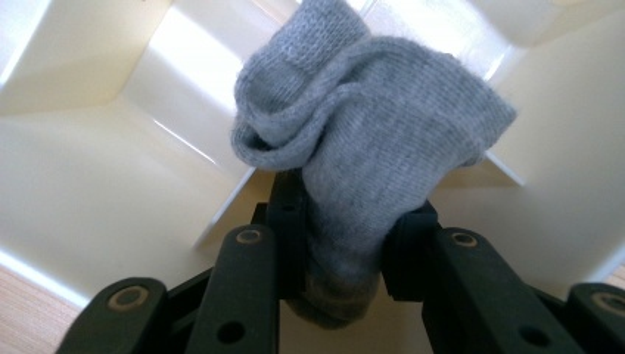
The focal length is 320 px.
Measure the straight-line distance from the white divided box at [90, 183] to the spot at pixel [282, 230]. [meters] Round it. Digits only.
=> 0.05
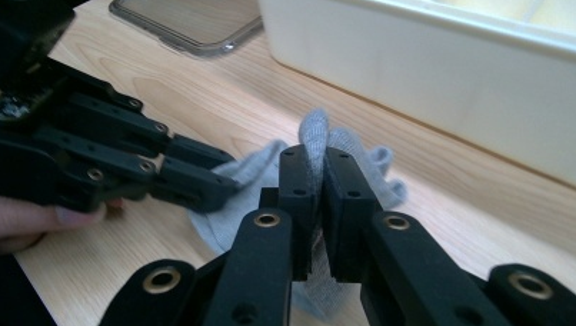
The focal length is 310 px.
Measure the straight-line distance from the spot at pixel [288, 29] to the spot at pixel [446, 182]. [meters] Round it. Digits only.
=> 0.15
